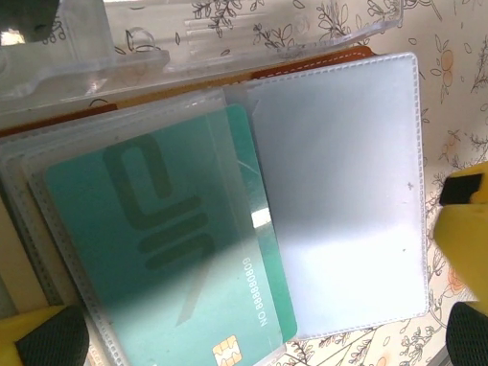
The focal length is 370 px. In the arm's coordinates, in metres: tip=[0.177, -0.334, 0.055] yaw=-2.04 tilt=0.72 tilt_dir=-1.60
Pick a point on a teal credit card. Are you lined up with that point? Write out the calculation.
Teal credit card: pixel (164, 270)
Spot straight below the gripper: (214, 288)
Error right in the image ≈ -0.015 m
Error up in the image ≈ 0.009 m
Image right, in the arm's axes = (cos(yaw), sin(yaw)) = (cos(-2.04), sin(-2.04)) = (-0.452, -0.892)
Image up, in the arm's axes = (-sin(yaw), cos(yaw)) = (0.892, -0.452)
Move = error right · image right + error up · image up = -0.015 · (-0.452, -0.892) + 0.009 · (0.892, -0.452) = (0.015, 0.009) m
Target = tip + move = (0.177, -0.334) + (0.015, 0.009) = (0.192, -0.325) m
Distance to move = √(0.015² + 0.009²) = 0.017 m
Lined up (within 0.02 m)? 0.017 < 0.02, so yes
